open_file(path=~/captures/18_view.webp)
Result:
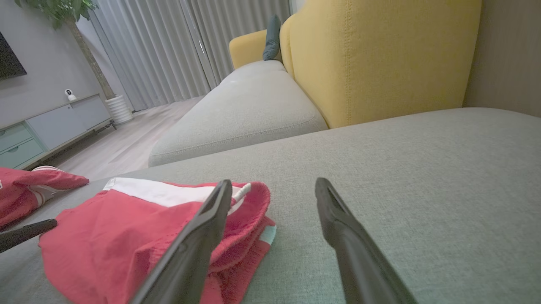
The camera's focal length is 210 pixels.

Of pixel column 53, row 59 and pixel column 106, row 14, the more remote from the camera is pixel column 106, row 14.
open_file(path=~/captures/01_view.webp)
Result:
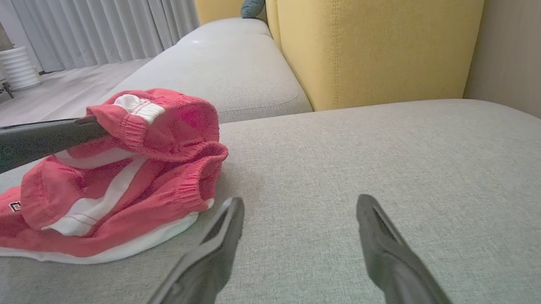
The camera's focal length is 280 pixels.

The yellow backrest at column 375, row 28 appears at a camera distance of 507 mm.
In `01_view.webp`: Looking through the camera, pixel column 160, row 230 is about 216 mm away.
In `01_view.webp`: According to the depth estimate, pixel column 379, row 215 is 89 mm from the camera.
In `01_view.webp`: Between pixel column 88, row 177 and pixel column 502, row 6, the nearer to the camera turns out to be pixel column 88, row 177.
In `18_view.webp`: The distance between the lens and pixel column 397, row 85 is 456 mm.
